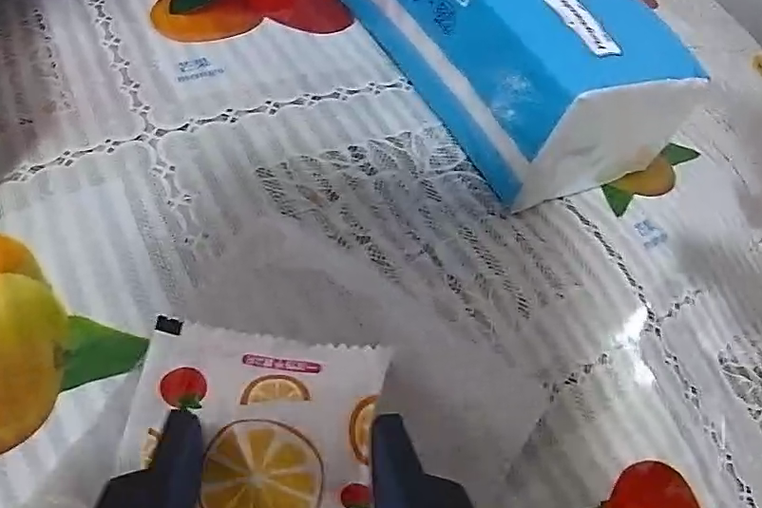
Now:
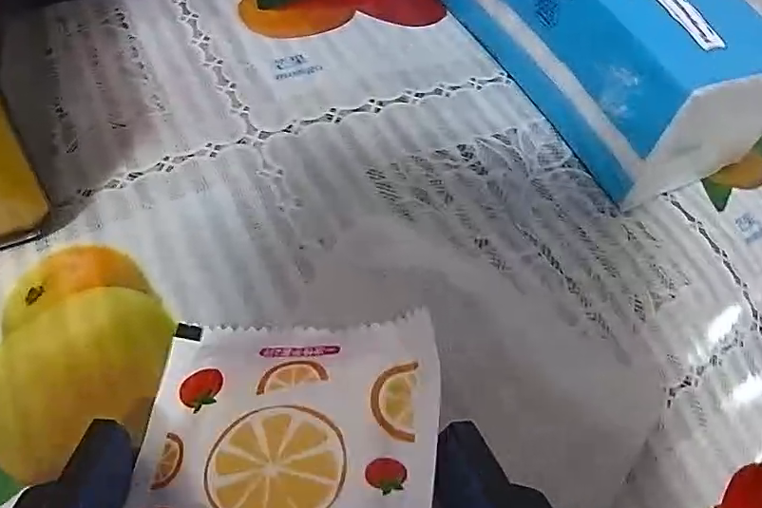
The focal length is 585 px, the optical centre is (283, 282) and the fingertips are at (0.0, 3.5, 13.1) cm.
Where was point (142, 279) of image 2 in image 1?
[36, 267]
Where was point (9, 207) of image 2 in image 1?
out of view
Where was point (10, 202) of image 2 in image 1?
out of view
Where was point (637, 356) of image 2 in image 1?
[518, 353]
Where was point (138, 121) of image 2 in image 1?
[44, 117]
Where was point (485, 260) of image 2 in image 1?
[366, 257]
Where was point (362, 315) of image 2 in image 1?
[241, 307]
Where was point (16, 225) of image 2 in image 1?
out of view
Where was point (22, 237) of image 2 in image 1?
out of view
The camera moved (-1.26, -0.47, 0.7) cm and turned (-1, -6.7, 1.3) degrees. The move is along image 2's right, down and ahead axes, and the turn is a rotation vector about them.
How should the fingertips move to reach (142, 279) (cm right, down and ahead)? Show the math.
Match in image 1: (36, 267)
Lens distortion: too large to triangulate
Depth by eye ≈ 14.6 cm
Right of the camera = (x − centre x) × depth / focal length = (142 − 283) × 14.6 / 585 = -3.5 cm
Down from the camera = (y − centre y) × depth / focal length = (279 − 282) × 14.6 / 585 = -0.1 cm
From the fingertips = (right, down, depth) − fingertips = (-3.5, -0.1, 14.6) − (0.0, 3.5, 13.1) = (-3.5, -3.6, 1.5) cm
Would the fingertips close on that exact spot? no
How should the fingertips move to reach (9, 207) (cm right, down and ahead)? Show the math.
Match in image 1: out of view, so can't triangulate
Depth by eye ≈ 13.9 cm
Right of the camera ≈ -7.1 cm
Down from the camera ≈ -1.9 cm
From the fingertips = (right, down, depth) − fingertips = (-7.1, -1.9, 13.9) − (0.0, 3.5, 13.1) = (-7.1, -5.4, 0.8) cm
Would the fingertips close on that exact spot? no
